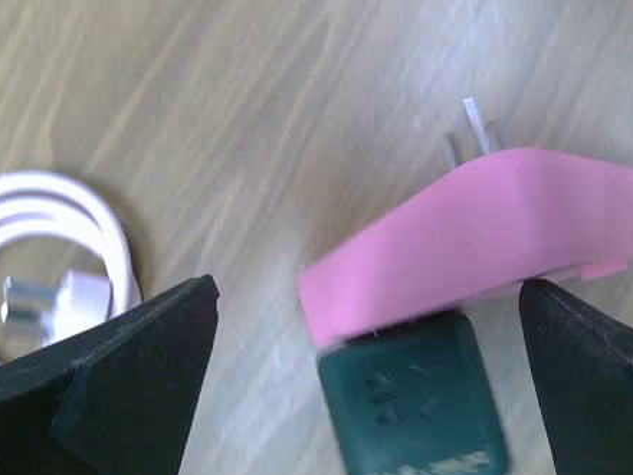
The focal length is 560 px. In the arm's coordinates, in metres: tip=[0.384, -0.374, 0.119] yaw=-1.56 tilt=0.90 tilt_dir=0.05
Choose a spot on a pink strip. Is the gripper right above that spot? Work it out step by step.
Pink strip: at (511, 218)
Where the gripper would land: (373, 282)
Gap right in the picture ≈ 0.035 m
Gap up in the picture ≈ 0.018 m
Picture right, in the arm's axes = (cos(yaw), sin(yaw)) = (cos(-1.56), sin(-1.56)) = (0.011, -1.000)
Picture up, in the arm's axes = (-sin(yaw), cos(yaw)) = (1.000, 0.011)
Move = gap right × picture right + gap up × picture up = 0.035 × (0.011, -1.000) + 0.018 × (1.000, 0.011) = (0.018, -0.035) m
New position = tip + move = (0.384, -0.374) + (0.018, -0.035) = (0.402, -0.409) m
Distance to move = √(0.018² + (-0.035)²) = 0.039 m
Lined up (within 0.02 m)? 0.039 ≥ 0.02, so no
